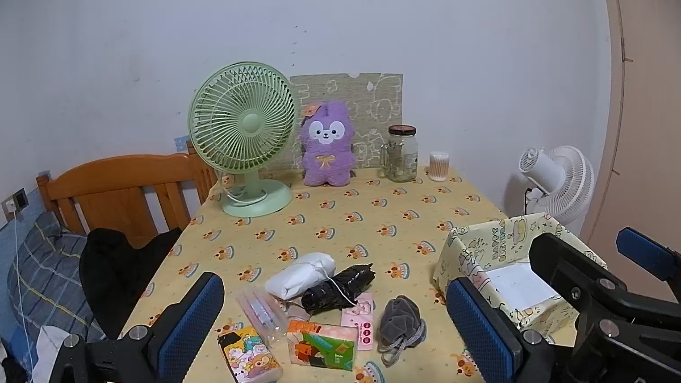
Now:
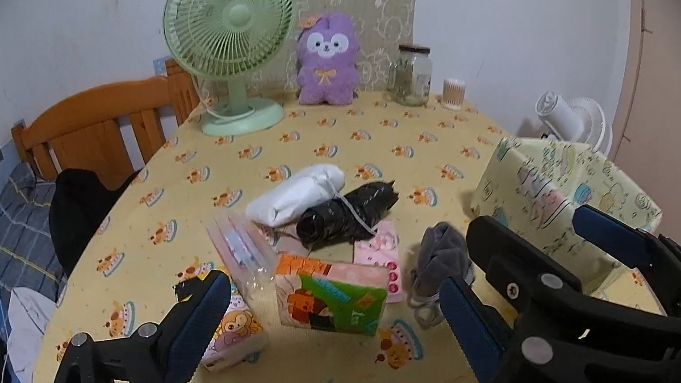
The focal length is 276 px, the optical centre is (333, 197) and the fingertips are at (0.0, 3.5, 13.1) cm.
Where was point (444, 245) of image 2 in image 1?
[397, 312]
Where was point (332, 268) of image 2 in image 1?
[321, 328]
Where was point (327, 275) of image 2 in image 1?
[318, 332]
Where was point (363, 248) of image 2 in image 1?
[347, 313]
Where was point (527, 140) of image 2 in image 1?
[475, 225]
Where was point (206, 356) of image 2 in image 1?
[241, 380]
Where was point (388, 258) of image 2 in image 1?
[364, 320]
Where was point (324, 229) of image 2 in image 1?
[319, 302]
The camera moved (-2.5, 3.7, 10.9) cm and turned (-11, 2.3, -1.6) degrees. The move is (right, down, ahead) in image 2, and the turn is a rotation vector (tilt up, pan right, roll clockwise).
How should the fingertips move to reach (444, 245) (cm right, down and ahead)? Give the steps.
Same point in image 1: (397, 312)
Lens distortion: small
With the camera's turn undone = (397, 312) rotated by (11, -2.3, 1.6) degrees = (380, 255)
Shift in x = 380 - 444 = -64 px
Pixels from centre = 380 - 333 = 47 px
Depth = (focal length × move right - pixels from centre × move ahead) / shift = (276 × (-2.5) - 47 × 10.9) / (-64) = (-690 - 512.3) / (-64) = -1202.3 / (-64) = 18.8 cm
Right of the camera ≈ 8.1 cm
Down from the camera ≈ 3.5 cm
From the fingertips = (right, down, depth) - fingertips = (8.1, 3.5, 18.8) - (0.0, 3.5, 13.1) = (8.1, 0.0, 5.7) cm
Between the fingers? no
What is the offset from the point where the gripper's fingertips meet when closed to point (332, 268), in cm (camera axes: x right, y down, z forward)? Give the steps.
Same point in image 1: (321, 328)
Lens distortion: small
With the camera's turn undone = (321, 328) rotated by (11, -2.3, 1.6) degrees = (308, 268)
Shift in x = 308 - 332 = -24 px
Pixels from centre = 308 - 333 = -25 px
Depth = (focal length × move right - pixels from centre × move ahead) / shift = (276 × (-2.5) - (-25) × 10.9) / (-24) = (-690 - (-272.5)) / (-24) = -417.5 / (-24) = 17.4 cm
Right of the camera = (x - centre x) × depth / focal length = (332 - 333) × 17.4 / 276 = -0.1 cm
Down from the camera = (y - centre y) × depth / focal length = (268 - 197) × 17.4 / 276 = 4.5 cm
From the fingertips = (right, down, depth) - fingertips = (-0.1, 4.5, 17.4) - (0.0, 3.5, 13.1) = (-0.1, 1.0, 4.3) cm
Between the fingers? no
